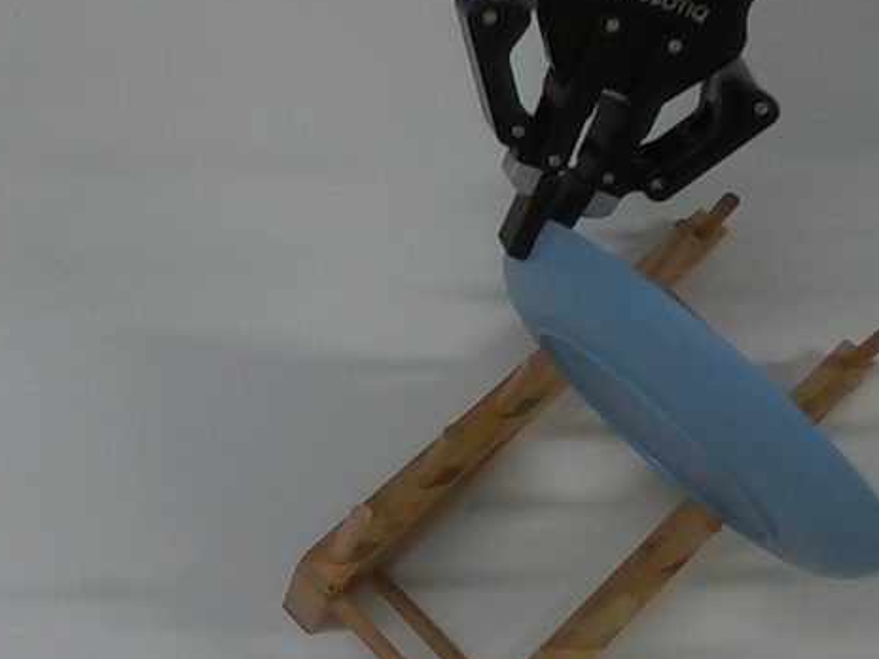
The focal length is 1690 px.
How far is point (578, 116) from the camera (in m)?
0.63
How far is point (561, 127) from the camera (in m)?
0.64
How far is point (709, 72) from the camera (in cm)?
63.7
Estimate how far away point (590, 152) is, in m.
0.66
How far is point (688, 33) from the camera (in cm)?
62.2
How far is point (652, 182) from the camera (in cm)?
64.7
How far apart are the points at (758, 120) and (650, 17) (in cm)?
6.0
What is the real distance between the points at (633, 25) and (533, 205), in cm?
7.9
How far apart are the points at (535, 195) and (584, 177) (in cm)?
2.0
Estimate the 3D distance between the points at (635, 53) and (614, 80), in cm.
1.2
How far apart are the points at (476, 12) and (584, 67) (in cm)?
4.6
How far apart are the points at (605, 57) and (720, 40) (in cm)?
4.6
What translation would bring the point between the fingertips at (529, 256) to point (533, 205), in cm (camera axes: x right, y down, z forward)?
-0.2, -2.0, -1.6
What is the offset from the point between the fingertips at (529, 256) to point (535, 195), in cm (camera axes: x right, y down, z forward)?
-0.1, -2.4, -1.6
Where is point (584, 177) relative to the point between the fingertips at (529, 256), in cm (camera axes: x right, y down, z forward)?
1.8, -3.1, -1.6
